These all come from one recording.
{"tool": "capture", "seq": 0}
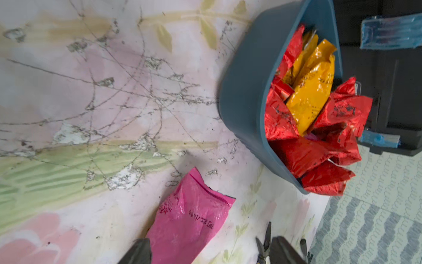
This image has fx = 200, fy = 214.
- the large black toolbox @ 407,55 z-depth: 11.5 inches
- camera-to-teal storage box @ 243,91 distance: 7.2 inches
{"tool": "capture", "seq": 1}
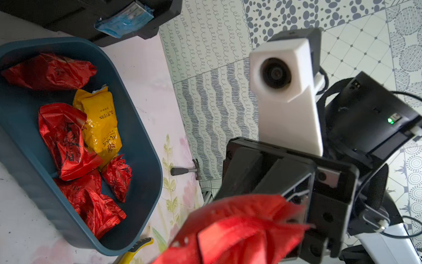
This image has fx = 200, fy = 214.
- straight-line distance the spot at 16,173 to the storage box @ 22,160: 1.4 inches
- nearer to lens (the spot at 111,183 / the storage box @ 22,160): the storage box @ 22,160
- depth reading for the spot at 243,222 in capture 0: 12.7 inches
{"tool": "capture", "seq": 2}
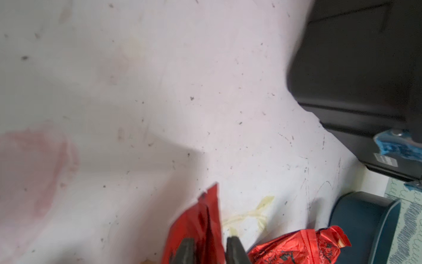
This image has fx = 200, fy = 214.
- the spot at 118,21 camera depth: 3.9 inches
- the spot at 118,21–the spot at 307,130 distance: 8.5 inches
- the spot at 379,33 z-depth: 5.5 inches
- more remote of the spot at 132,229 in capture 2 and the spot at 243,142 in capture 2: the spot at 243,142 in capture 2
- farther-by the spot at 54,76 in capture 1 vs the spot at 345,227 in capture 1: 3.2 inches
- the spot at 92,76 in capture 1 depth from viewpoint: 11.9 inches
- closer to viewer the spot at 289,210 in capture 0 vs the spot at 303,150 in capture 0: the spot at 303,150 in capture 0
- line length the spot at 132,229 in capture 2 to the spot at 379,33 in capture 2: 8.0 inches
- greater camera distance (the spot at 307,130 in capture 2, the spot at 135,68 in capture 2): the spot at 307,130 in capture 2
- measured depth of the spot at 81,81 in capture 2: 3.7 inches
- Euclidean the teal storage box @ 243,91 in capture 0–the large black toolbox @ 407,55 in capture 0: 11.3 inches
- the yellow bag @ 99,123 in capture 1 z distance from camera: 10.9 inches
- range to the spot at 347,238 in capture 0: 28.0 inches
